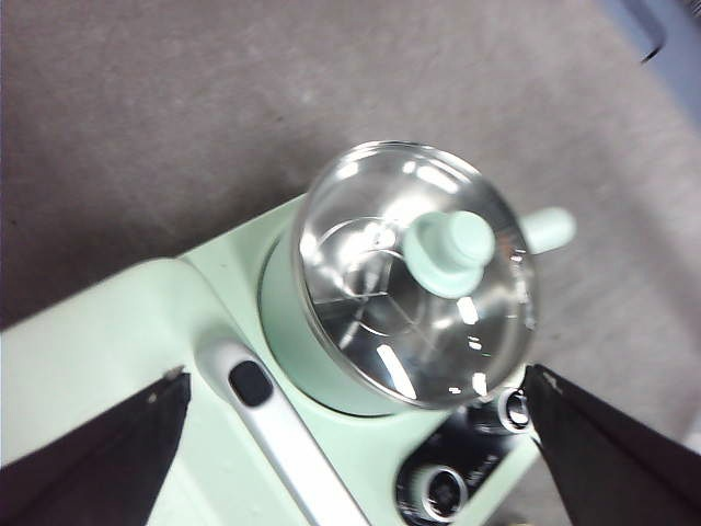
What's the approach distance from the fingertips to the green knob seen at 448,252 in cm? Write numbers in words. Thirteen centimetres
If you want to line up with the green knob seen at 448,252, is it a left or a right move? Right
